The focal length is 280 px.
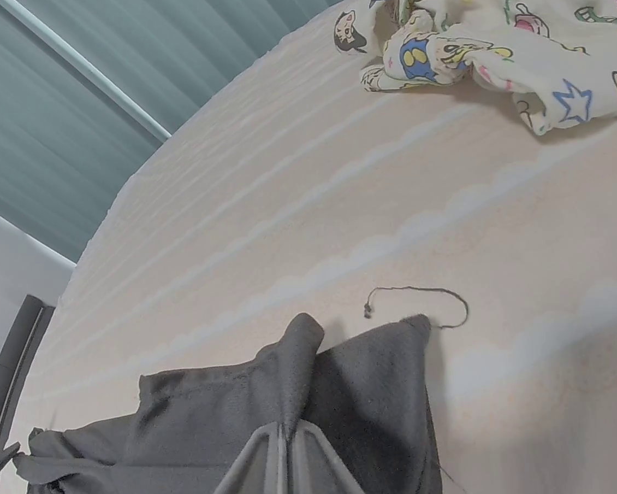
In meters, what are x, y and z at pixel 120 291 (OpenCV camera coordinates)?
(-0.294, 0.065, 0.382)

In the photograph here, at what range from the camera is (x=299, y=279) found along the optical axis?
0.173 metres

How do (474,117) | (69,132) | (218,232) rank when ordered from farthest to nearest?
1. (69,132)
2. (218,232)
3. (474,117)

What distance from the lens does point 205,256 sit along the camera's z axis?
26.4cm

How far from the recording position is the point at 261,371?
0.434 ft

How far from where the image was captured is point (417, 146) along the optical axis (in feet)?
0.600

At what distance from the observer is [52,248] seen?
6.065ft

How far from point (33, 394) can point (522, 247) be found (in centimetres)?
98.5

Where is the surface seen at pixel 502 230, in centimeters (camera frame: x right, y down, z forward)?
(8.9, -0.9, 11.9)

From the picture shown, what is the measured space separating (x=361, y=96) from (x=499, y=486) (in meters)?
0.307

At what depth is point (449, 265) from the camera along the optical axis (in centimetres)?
12.5

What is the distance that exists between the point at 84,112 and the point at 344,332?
6.311ft

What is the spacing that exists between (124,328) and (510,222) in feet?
1.257

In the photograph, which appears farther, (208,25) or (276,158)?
(208,25)

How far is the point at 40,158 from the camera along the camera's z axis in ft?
4.521

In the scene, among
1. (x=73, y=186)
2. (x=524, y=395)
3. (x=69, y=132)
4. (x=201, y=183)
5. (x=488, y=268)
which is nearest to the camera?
(x=524, y=395)

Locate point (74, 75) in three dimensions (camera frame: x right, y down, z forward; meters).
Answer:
(-1.233, -0.982, 1.117)

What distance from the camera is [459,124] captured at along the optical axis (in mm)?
171

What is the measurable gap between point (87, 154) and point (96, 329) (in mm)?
1686

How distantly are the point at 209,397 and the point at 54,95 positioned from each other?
1.974 meters

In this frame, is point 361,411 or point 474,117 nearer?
point 361,411

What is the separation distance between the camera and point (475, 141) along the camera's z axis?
15.6 centimetres

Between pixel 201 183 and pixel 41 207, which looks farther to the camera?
pixel 41 207
